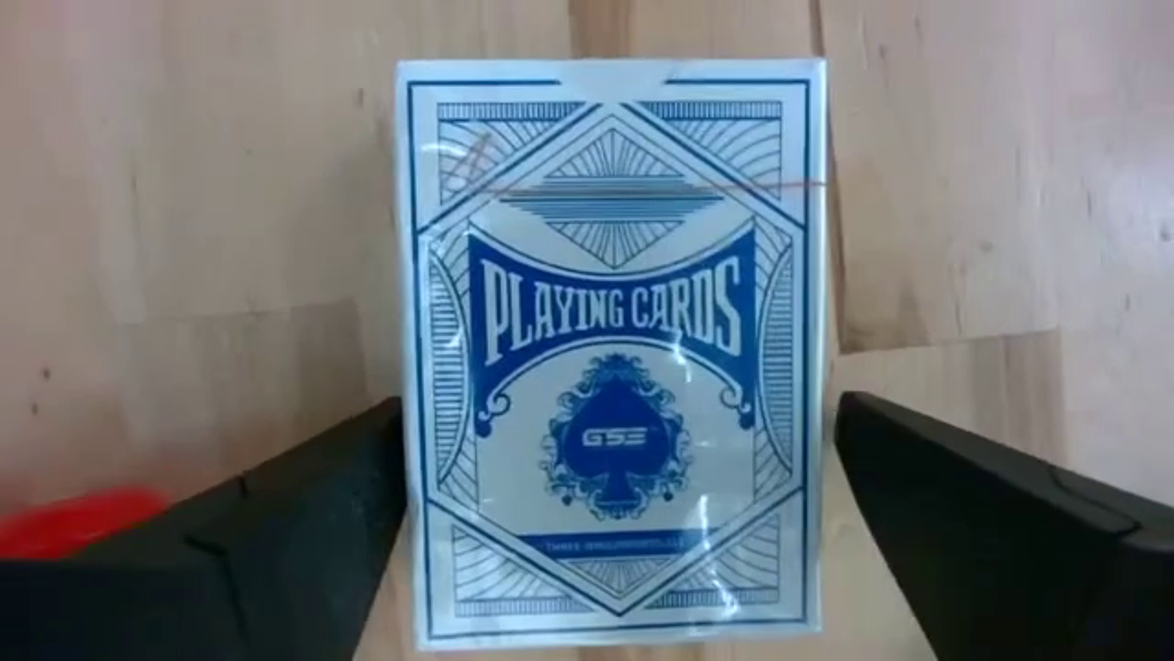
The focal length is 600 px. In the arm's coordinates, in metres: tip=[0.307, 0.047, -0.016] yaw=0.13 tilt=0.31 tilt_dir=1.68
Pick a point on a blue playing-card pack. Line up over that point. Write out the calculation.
Blue playing-card pack: pixel (615, 349)
Going straight down, the gripper lands at: (642, 428)
Offset right in the image ~ -0.007 m
Offset up in the image ~ 0.017 m
Image right, in the arm's axes = (cos(yaw), sin(yaw)) = (cos(0.13), sin(0.13)) = (0.992, 0.130)
Image up, in the arm's axes = (-sin(yaw), cos(yaw)) = (-0.130, 0.992)
Move = offset right * image right + offset up * image up = -0.007 * (0.992, 0.130) + 0.017 * (-0.130, 0.992) = (-0.009, 0.016) m
Target = tip + move = (0.307, 0.047) + (-0.009, 0.016) = (0.298, 0.063) m
Distance to move = sqrt((-0.009)**2 + 0.016**2) = 0.018 m
Lined up before the move (within 0.02 m)? 0.018 < 0.02, so yes
